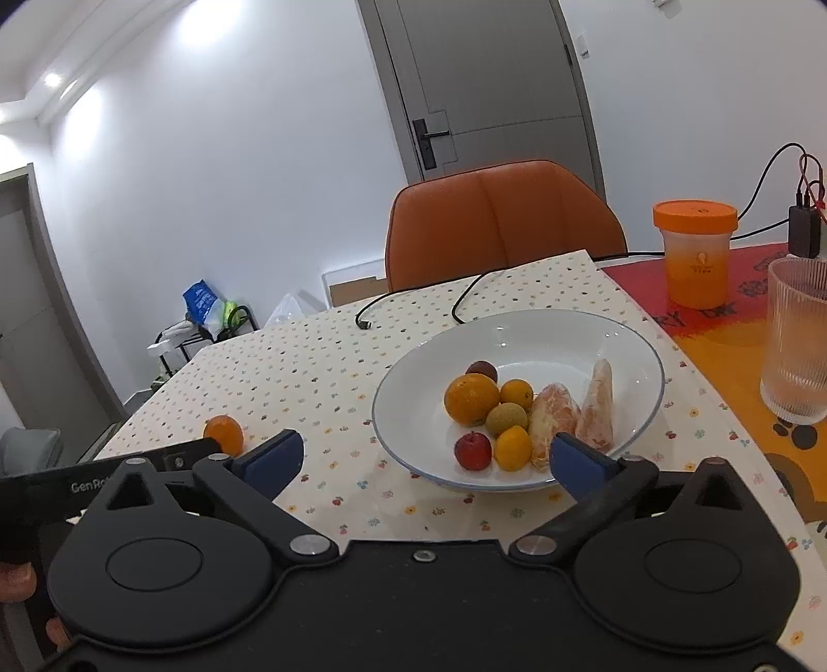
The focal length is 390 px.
1. Find the true width of the small red fruit at [472, 451]. Use cm. Number only.
2.3
2. I'd like to know which is nearer the camera: the round greenish fruit at [507, 419] or the white bowl.
round greenish fruit
3. Estimate depth: the orange-lidded cup. Use cm. Number only.
31.0
